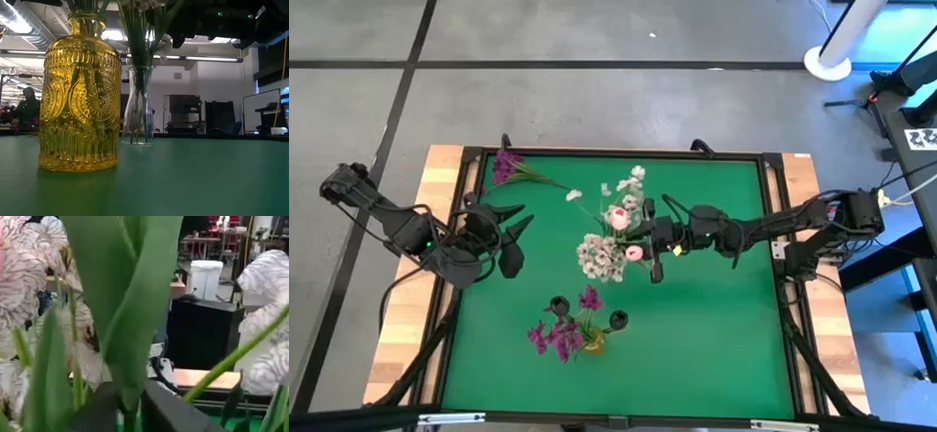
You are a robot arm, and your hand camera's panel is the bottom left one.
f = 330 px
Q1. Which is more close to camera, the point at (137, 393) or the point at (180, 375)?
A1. The point at (137, 393).

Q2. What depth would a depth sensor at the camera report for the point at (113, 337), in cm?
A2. 9.6 cm.

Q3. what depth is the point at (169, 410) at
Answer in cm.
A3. 8.3 cm.

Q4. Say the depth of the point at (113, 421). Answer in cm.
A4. 7.4 cm.

